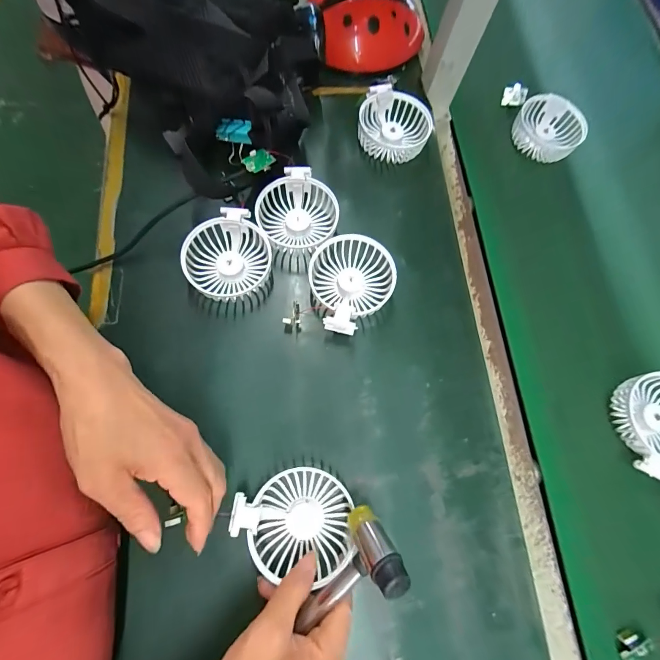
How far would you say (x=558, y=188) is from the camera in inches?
18.07

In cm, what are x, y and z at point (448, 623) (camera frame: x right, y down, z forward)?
(10.2, 25.2, 29.2)

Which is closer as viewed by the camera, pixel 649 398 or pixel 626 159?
pixel 649 398

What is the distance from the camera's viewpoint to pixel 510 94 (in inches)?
18.68

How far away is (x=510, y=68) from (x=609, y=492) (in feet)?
1.757

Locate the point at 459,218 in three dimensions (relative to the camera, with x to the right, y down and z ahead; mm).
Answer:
(158, -136, 415)

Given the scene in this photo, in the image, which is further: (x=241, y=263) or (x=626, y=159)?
(x=626, y=159)

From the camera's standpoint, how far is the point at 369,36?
0.442 m

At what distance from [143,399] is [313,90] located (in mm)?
436

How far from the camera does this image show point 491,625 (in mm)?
293

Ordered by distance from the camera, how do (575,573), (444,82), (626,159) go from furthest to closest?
(626,159) → (444,82) → (575,573)

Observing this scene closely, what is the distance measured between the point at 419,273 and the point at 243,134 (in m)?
0.250

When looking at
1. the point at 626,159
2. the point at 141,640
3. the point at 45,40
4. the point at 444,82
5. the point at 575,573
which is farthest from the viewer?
the point at 45,40

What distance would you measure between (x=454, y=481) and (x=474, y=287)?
0.687ft

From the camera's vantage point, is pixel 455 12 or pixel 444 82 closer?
pixel 455 12

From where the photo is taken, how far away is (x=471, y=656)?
28.5 cm

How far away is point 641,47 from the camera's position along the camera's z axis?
0.502 meters

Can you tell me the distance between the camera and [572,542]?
36.3 centimetres

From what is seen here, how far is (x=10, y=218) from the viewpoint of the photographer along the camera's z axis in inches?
10.38

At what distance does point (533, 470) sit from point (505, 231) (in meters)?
0.322

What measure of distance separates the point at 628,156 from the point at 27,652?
876 millimetres

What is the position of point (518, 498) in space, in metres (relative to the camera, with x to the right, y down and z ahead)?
(0.182, 0.163, 0.328)

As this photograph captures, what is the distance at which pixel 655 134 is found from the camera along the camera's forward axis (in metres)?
0.526
